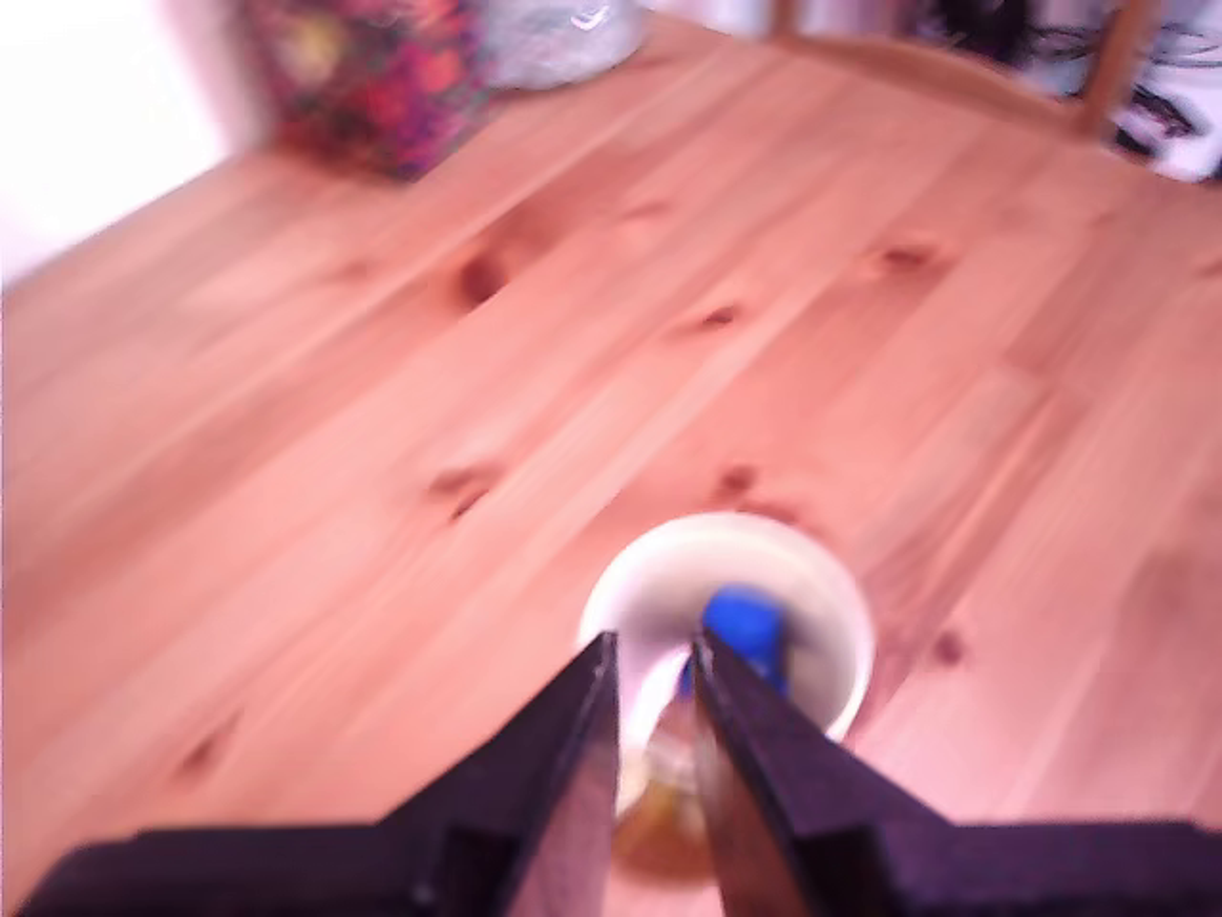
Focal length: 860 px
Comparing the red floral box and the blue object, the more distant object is the red floral box.
